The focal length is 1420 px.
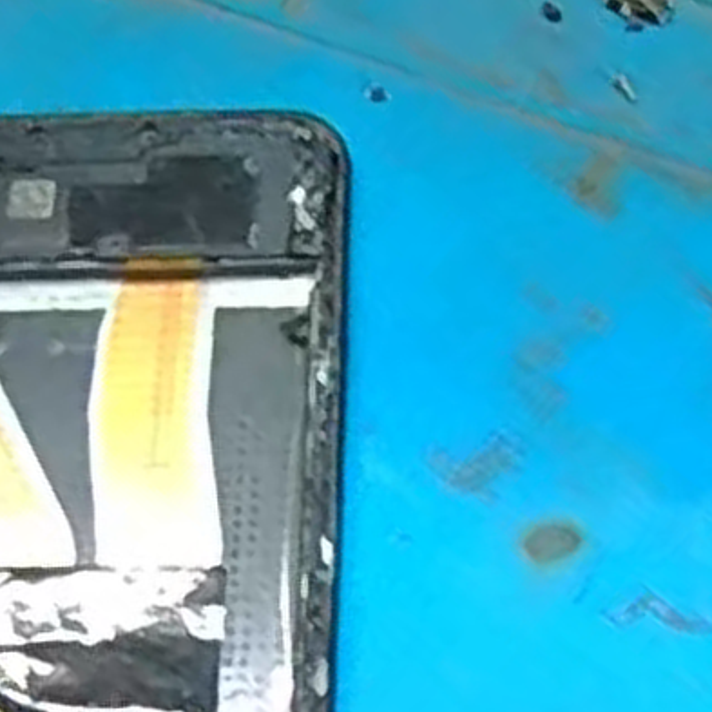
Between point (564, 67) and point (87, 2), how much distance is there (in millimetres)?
75

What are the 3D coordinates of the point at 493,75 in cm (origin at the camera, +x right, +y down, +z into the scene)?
(2.1, -4.2, 21.2)

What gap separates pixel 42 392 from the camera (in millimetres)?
192

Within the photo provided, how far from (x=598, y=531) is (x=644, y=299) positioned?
0.112 ft

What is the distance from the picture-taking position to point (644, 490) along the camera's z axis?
0.180 meters

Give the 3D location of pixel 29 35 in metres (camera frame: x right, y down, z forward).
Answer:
(-0.050, -0.049, 0.225)

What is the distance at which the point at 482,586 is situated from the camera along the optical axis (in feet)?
0.573

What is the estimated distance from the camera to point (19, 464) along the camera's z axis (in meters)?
0.188

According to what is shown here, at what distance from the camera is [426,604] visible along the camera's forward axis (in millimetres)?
173

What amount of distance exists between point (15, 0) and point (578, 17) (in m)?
0.088

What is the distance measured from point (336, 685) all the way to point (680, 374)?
0.062 meters

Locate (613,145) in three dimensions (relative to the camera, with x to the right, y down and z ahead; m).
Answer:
(0.037, -0.030, 0.204)

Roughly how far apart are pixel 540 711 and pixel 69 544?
63 millimetres

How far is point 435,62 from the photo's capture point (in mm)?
215

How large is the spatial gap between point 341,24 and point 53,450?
0.080 meters

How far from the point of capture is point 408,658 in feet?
0.558

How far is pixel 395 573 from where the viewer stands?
6.87 inches

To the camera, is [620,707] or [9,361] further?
[9,361]

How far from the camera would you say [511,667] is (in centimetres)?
17.0
